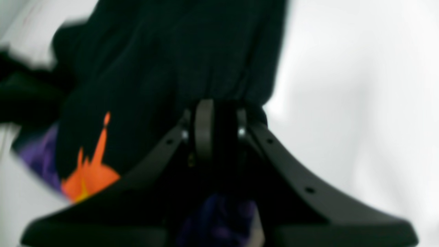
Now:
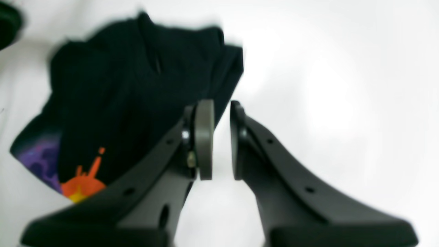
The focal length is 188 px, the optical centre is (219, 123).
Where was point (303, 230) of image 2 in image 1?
on the gripper
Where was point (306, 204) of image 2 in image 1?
on the gripper
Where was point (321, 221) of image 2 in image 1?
on the gripper
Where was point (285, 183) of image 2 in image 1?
on the gripper
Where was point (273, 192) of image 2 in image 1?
on the gripper
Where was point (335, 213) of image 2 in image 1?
on the gripper
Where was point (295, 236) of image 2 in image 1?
on the gripper
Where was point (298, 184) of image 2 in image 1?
on the gripper
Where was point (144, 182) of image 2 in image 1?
on the gripper
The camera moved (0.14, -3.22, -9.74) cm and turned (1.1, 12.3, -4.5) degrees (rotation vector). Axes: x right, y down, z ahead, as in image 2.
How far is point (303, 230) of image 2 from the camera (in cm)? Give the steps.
Match in image 1: it moves with the camera, so can't triangulate
Estimated depth ≈ 3.9 cm
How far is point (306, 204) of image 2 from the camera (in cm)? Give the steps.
Match in image 1: it moves with the camera, so can't triangulate
Estimated depth ≈ 5.2 cm
